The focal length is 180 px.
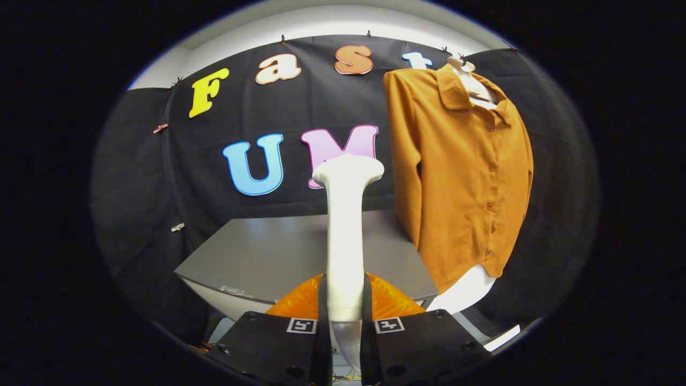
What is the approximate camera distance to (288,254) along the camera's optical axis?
1.096 feet

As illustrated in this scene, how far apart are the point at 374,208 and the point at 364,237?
57.2cm

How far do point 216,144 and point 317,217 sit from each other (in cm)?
73.9

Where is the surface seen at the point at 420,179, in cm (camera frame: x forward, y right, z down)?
(31.1, 14.1, -4.5)

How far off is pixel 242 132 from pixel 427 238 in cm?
91.5

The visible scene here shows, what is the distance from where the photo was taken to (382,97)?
2.464ft

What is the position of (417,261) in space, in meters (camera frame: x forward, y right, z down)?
(0.282, 0.130, 0.129)

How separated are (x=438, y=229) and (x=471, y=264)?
20.8cm

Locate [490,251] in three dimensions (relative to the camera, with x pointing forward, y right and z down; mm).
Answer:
(349, 405, 165)

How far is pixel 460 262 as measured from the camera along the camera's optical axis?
359 mm

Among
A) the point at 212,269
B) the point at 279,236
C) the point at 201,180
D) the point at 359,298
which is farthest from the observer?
the point at 201,180

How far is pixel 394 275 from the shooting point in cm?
25.8

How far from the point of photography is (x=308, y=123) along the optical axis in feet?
2.47

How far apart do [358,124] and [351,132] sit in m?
0.06

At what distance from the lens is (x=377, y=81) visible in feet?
2.34

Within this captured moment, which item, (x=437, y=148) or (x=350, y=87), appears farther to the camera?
(x=350, y=87)

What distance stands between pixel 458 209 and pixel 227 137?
3.293 ft

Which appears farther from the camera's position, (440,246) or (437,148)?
(440,246)

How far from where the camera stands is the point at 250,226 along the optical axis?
1.528ft

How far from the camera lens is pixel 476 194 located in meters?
0.31

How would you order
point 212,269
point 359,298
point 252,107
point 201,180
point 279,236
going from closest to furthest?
point 359,298
point 212,269
point 279,236
point 252,107
point 201,180

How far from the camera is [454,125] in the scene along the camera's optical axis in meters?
0.27

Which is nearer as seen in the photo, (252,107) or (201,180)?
(252,107)
